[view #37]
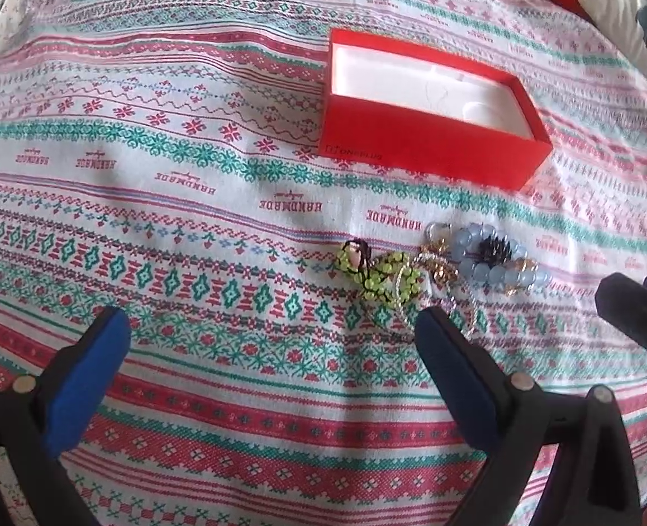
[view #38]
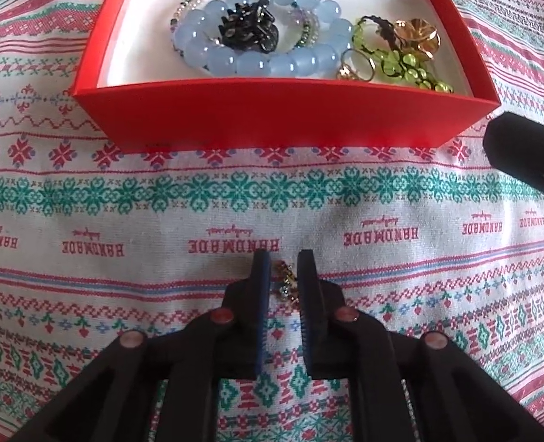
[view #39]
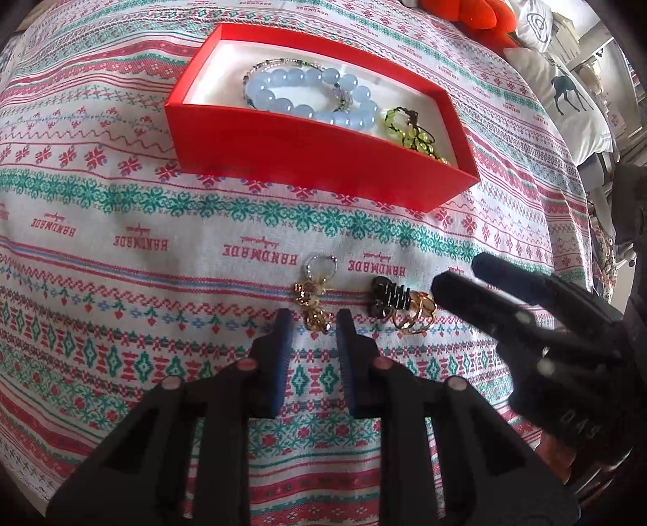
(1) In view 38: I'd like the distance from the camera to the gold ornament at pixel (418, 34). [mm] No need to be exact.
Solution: 103 mm.
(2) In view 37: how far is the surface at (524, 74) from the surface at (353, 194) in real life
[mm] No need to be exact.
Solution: 336 mm.
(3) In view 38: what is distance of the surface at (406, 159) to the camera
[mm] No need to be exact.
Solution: 141 mm.
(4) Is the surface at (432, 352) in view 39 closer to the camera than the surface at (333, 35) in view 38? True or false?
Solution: False.
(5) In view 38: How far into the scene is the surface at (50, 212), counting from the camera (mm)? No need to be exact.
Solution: 116 mm.
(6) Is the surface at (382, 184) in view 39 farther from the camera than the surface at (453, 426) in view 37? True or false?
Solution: False.
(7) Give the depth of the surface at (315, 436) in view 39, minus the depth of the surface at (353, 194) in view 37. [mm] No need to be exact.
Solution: -107 mm.
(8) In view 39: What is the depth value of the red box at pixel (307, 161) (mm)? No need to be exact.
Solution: 123 mm.
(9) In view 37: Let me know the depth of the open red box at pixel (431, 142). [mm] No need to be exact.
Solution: 216 mm.
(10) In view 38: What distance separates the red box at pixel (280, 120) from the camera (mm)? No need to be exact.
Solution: 110 mm.
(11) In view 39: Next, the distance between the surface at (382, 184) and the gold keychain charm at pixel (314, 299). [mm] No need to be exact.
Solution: 78 mm.
